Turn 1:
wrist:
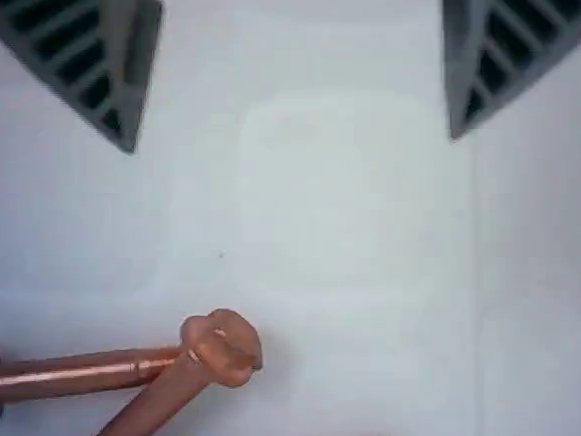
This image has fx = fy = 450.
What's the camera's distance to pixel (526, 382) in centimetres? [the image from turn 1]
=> 22.8 cm
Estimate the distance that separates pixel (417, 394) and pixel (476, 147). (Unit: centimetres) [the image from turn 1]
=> 13.7 cm
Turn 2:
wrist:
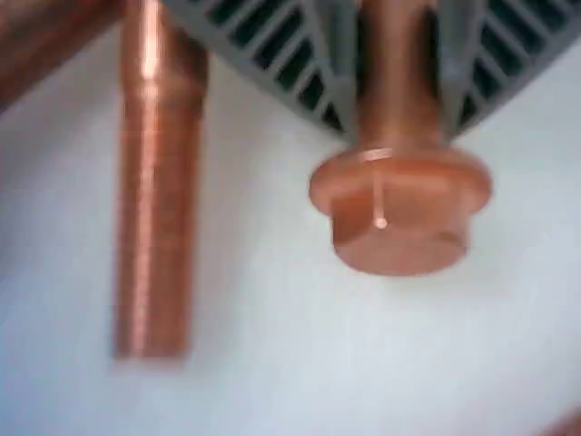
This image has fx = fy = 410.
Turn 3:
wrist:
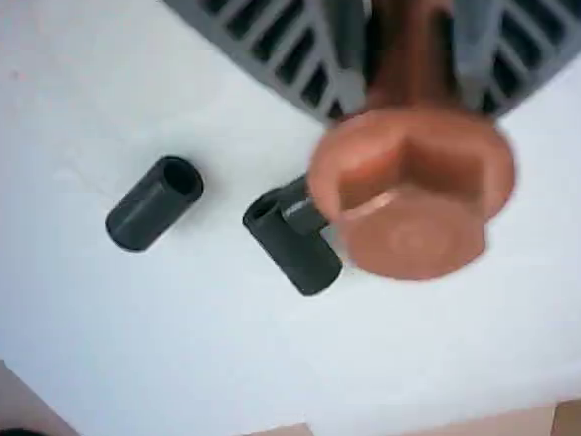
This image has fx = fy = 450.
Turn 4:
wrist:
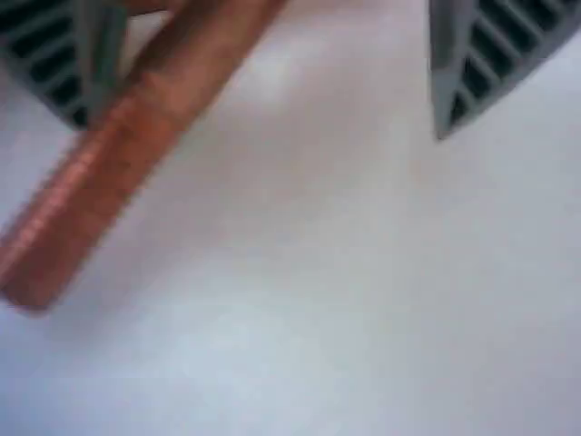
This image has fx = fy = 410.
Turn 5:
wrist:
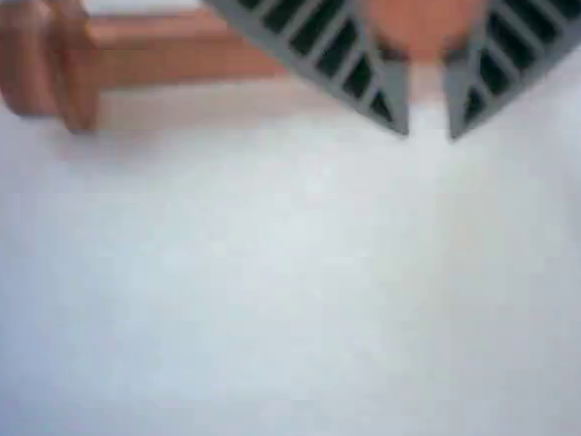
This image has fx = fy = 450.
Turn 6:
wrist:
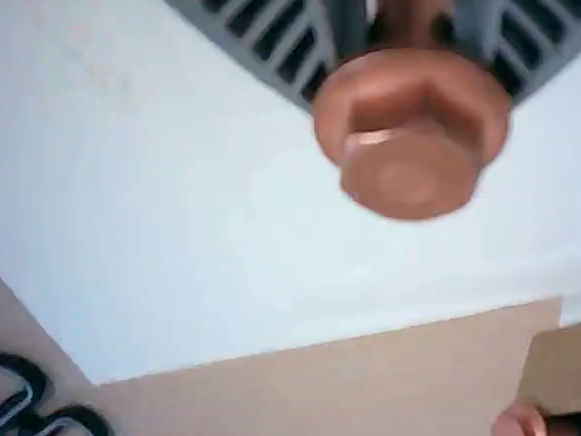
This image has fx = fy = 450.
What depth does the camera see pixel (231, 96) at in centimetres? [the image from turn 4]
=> 13.6 cm
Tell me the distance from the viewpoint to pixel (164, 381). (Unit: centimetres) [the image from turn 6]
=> 23.3 cm
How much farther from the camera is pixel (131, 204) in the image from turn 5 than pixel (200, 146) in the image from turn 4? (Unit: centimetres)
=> 2.6 cm
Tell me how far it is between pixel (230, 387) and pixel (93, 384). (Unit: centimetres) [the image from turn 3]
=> 6.4 cm
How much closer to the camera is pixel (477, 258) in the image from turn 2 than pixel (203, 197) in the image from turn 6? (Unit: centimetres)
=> 5.8 cm
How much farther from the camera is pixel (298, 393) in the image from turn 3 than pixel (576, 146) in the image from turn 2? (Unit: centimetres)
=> 9.0 cm
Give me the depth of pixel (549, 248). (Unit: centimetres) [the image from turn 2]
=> 13.7 cm
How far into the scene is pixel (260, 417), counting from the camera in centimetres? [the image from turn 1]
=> 24.0 cm
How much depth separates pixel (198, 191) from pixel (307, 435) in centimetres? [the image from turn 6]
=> 4.0 cm
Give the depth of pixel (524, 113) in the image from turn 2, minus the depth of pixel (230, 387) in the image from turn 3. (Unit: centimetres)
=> -8.9 cm
